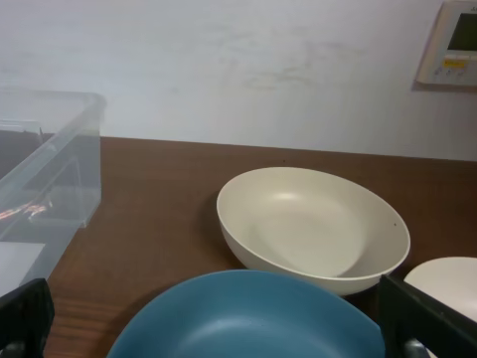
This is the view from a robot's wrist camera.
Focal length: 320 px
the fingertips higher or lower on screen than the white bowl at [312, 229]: lower
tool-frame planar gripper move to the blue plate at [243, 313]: 3.0cm to the right / 14.3cm down
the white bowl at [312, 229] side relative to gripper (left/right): right
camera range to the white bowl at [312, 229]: 40.1cm
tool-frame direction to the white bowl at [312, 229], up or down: down
